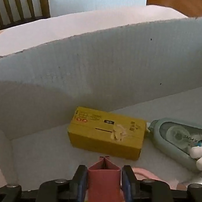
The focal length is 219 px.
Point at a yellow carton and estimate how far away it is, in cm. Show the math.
Location: (107, 132)
Endpoints: (69, 125), (143, 141)
Span in pixels = √((143 − 69)² + (141 − 125)²) = 76 px
Real span ≈ 7.2 cm
Distance = focal length × real span / span in pixels = 219 × 7.2 / 76 = 20.7 cm
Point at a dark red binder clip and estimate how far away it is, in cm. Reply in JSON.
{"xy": [104, 195], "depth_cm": 13.2}
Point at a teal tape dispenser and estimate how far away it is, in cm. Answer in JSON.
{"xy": [177, 134], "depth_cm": 22.2}
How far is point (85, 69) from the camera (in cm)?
19.0
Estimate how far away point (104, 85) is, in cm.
21.4
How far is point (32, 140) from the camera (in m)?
0.231
